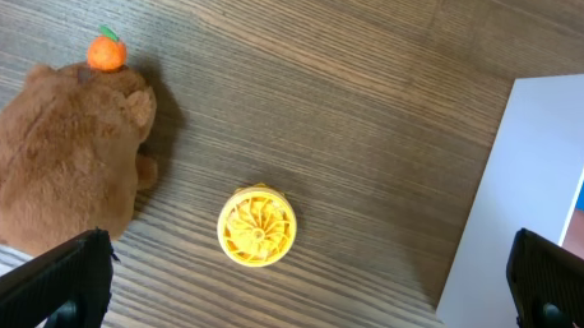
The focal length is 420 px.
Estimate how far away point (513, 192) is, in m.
0.270
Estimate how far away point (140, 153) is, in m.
0.282
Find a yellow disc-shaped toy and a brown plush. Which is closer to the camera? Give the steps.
Yellow disc-shaped toy: at (256, 226), depth ≈ 26.5 cm
Brown plush: at (55, 172), depth ≈ 19.7 cm
Comparison: 19.7 < 26.5
Closer to the camera: brown plush
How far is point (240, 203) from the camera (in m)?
0.269
